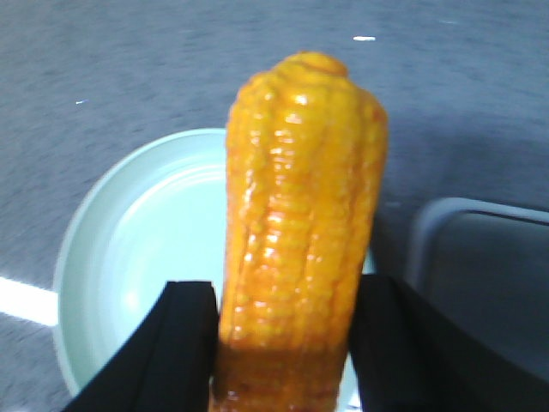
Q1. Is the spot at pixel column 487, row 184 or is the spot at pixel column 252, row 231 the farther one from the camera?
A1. the spot at pixel column 487, row 184

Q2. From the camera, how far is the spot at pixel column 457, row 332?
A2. 84mm

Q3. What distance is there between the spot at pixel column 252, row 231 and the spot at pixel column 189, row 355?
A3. 28mm

